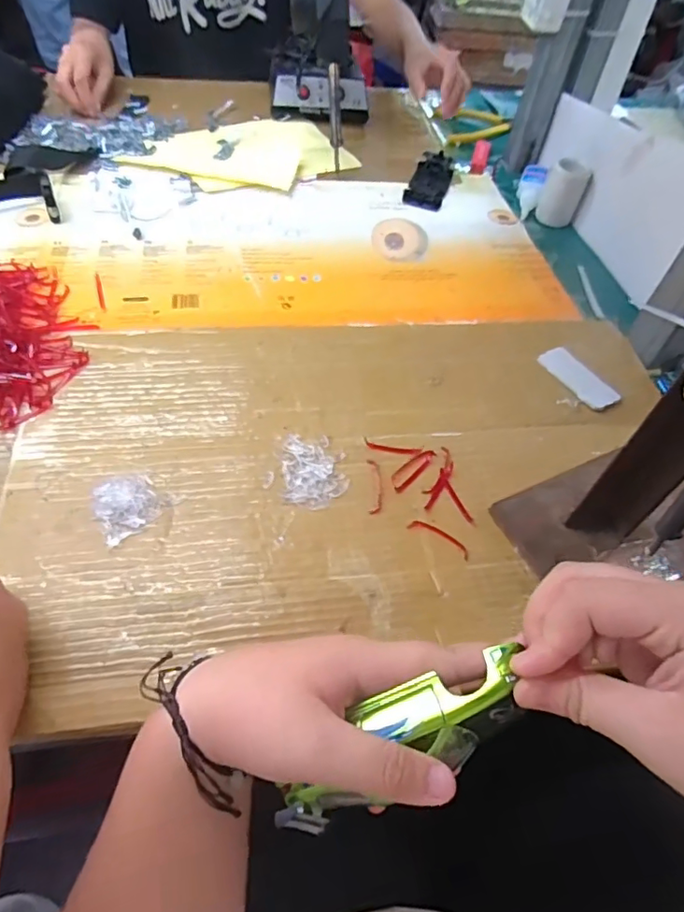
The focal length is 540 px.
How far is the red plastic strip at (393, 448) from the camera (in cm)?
41.5
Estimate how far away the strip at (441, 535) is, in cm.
37.2
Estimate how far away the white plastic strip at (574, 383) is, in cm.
47.8
